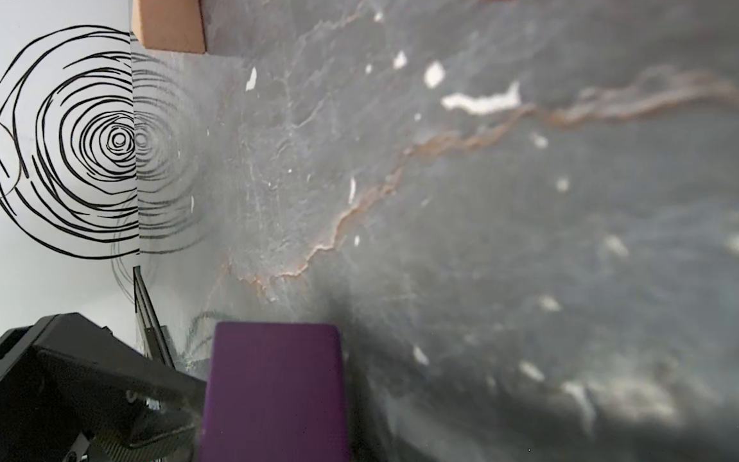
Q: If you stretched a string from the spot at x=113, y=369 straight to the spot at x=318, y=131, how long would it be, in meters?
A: Roughly 0.110 m.
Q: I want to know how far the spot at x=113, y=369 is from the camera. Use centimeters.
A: The spot at x=113, y=369 sits about 14.0 cm away.
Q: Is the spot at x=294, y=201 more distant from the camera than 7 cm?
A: yes
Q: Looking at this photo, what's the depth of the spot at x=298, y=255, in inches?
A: Somewhere near 4.7 in.
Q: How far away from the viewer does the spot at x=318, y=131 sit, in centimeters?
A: 10.6 cm or so.
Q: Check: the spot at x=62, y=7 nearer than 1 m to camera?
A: yes
